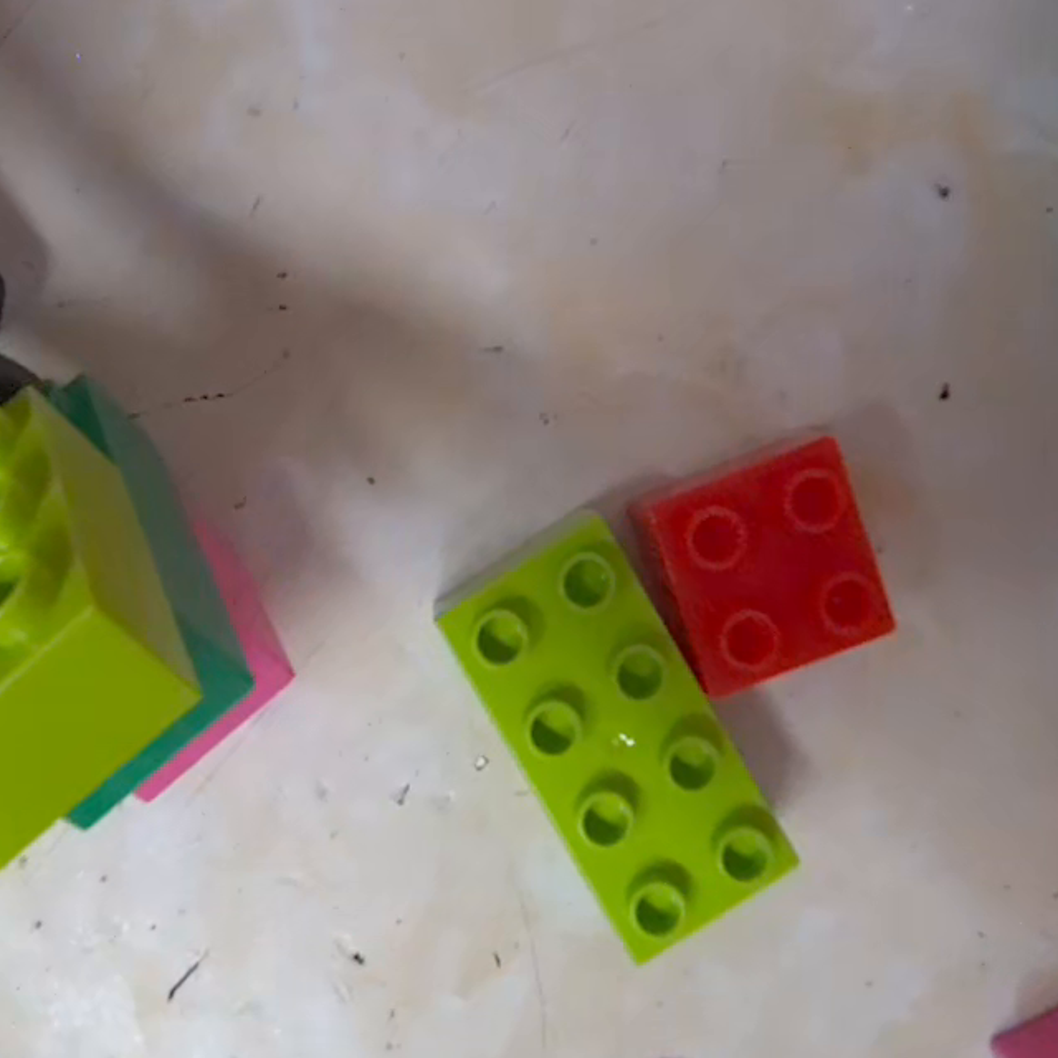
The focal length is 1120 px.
With image x growing to the right, if the target is the lime brick at 562,645 and the gripper is at the red four-stud block at 761,548, is the error (target x minus gripper x) negative or positive? negative
For an observer opposite the camera and looking at it, does the red four-stud block at 761,548 appear to the left of the lime brick at 562,645? yes
